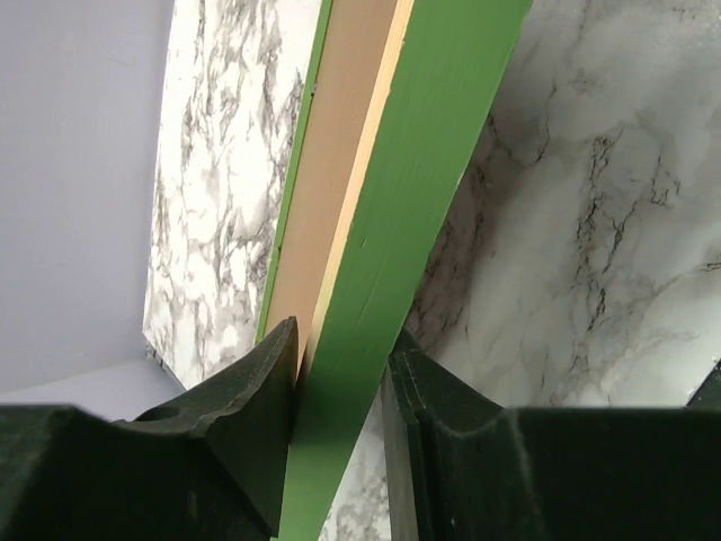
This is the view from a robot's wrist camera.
Depth to point (361, 229), please. I need it in centimetres. Round it. Just the number. 9
what's the real distance point (247, 127) to point (615, 81)
I need it in centimetres. Round it. Just the number. 39
What's the depth to point (681, 71) (centimetres)? Round it. Just the number. 25
distance from camera to point (613, 76) (centimetres)? Round it. Just the number. 27
Is it point (247, 127) or point (615, 81) that's farther from the camera? point (247, 127)
Depth estimate for point (176, 245), please. I need it in centimetres. Round it. Just the number. 67
